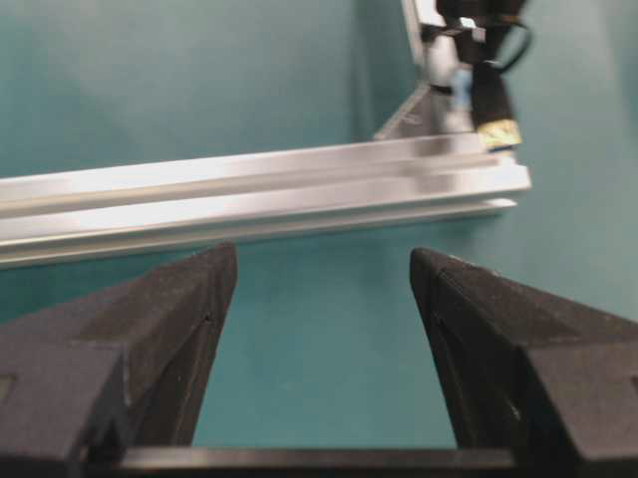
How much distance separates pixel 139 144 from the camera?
30.4 cm

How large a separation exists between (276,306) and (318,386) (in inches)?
1.55

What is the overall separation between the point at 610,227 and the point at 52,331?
0.886 ft

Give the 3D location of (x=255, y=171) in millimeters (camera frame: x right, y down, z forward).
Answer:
(-22, -27, 270)

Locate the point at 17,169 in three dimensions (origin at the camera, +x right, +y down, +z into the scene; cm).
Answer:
(-13.6, -3.1, 29.6)

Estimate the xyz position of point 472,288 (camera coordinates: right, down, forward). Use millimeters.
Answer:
(32, 10, 122)

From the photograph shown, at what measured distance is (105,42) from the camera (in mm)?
324

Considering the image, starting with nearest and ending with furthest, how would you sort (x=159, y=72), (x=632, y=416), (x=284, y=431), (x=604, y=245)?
(x=632, y=416), (x=284, y=431), (x=604, y=245), (x=159, y=72)

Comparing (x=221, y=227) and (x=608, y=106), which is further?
(x=608, y=106)

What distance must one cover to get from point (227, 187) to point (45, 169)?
0.093 meters

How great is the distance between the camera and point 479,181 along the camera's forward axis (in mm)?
273

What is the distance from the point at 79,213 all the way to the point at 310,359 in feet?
0.376

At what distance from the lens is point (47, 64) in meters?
0.318

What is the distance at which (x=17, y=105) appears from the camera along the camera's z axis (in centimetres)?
30.9

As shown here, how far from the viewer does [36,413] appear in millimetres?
80

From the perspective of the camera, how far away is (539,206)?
30.2cm

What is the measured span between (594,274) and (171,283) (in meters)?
0.226

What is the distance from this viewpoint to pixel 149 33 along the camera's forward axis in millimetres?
328

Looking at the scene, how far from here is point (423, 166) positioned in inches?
10.87

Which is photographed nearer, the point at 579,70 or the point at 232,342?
the point at 232,342

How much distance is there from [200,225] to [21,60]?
0.142 metres

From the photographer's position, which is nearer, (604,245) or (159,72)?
(604,245)

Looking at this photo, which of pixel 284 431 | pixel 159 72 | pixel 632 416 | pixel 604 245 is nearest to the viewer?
pixel 632 416
